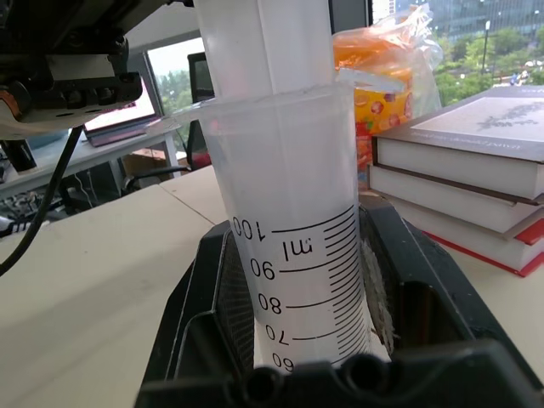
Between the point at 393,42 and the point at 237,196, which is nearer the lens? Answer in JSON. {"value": "point at 237,196"}
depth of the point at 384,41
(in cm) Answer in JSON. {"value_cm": 34.5}
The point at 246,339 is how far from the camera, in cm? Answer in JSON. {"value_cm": 7.3}
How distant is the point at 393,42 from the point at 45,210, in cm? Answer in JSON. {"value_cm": 34.5}
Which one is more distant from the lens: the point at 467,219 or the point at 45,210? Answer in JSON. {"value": "point at 467,219"}
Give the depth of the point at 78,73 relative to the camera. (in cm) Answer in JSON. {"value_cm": 11.6}
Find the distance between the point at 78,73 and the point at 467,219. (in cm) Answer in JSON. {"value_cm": 28.4}
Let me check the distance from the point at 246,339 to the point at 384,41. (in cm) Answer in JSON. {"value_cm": 35.7}
